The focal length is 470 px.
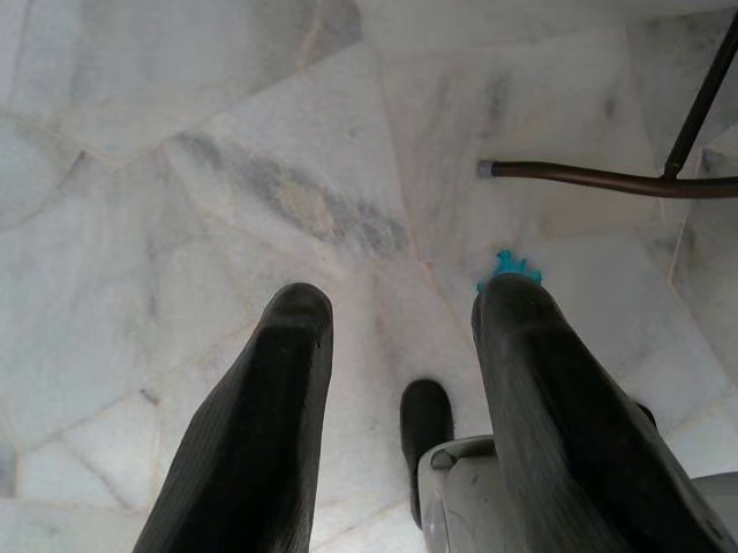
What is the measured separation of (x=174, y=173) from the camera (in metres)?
0.695

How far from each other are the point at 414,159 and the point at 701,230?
40.7 centimetres

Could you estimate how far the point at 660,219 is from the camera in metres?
0.648

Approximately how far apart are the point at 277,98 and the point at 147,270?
314mm

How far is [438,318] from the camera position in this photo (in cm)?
63.7

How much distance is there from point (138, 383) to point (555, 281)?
588mm

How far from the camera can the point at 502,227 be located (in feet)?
2.130

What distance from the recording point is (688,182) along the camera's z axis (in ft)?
1.705

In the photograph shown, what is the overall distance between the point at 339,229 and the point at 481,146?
23.2cm

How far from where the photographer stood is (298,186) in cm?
67.3

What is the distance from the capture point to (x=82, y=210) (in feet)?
2.287

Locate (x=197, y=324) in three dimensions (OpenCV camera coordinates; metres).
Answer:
(-0.243, 0.069, 0.655)

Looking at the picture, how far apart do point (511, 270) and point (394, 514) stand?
0.359 m

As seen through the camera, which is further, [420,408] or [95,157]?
[95,157]

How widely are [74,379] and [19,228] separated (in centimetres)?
24.7

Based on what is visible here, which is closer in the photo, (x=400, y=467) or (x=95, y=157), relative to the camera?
(x=400, y=467)

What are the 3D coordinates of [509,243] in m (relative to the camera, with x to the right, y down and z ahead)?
(0.187, -0.043, 0.646)

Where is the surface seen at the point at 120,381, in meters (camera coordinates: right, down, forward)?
(-0.350, 0.149, 0.652)

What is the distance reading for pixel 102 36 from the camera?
2.425 feet

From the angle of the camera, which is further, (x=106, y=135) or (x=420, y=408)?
(x=106, y=135)

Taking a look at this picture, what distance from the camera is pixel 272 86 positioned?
69.6cm
